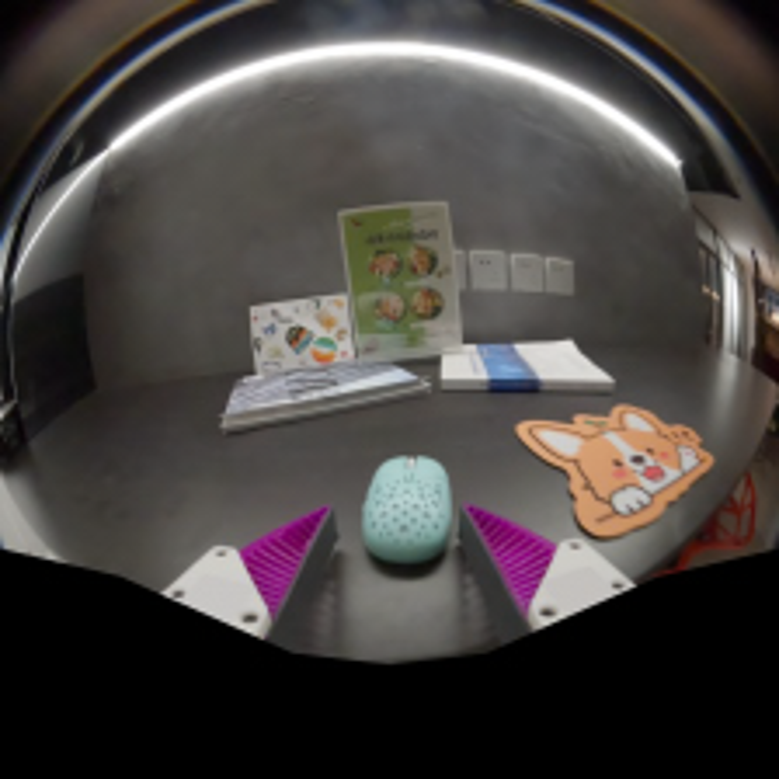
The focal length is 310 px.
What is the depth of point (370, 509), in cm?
18.5
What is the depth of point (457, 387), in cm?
45.2
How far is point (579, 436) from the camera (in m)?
0.29
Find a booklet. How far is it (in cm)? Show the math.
Position in the image: (401, 272)
Edges: (350, 287), (454, 275)
Size in the image = sqrt((454 - 350)**2 + (287 - 275)**2) = 105 px
True size ~ 20.2 cm
Depth = focal length * true size / size in the image = 310 * 20.2 / 105 = 59.6 cm
